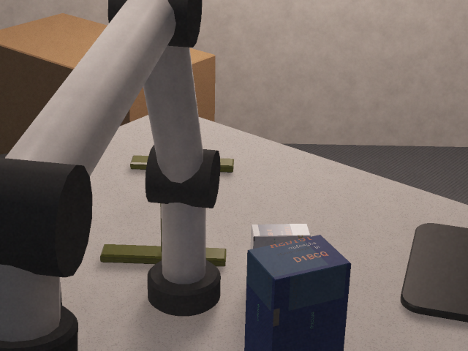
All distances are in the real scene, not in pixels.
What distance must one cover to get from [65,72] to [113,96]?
233.9 cm

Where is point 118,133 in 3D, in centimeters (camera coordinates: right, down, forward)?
(-19.5, -7.1, 155.5)

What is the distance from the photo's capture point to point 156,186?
3.309 ft

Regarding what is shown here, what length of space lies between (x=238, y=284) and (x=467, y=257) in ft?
0.990

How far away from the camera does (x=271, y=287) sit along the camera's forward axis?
867mm

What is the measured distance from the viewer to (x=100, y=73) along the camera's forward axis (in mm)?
657

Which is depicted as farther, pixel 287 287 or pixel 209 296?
pixel 209 296

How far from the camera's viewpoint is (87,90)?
63.2 cm

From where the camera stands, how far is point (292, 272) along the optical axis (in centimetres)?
87.0

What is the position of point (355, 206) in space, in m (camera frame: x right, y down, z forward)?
(0.175, 0.045, 1.330)

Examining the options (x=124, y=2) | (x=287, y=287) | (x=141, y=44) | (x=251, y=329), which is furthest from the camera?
(x=251, y=329)

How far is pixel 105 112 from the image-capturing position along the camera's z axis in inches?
24.77

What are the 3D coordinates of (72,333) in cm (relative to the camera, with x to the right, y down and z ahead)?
(-9.8, 9.6, 55.6)

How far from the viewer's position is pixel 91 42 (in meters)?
3.144

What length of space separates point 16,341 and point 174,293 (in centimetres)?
52.0

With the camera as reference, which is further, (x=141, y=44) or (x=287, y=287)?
(x=287, y=287)

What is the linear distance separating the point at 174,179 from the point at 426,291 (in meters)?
0.346

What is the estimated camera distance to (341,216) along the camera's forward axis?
1300mm

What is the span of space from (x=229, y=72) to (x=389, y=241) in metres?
2.558

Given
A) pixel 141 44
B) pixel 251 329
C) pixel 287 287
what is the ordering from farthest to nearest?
pixel 251 329 > pixel 287 287 > pixel 141 44

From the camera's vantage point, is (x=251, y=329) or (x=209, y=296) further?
(x=209, y=296)

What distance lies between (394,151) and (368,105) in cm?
22.1

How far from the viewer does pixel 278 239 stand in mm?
1095
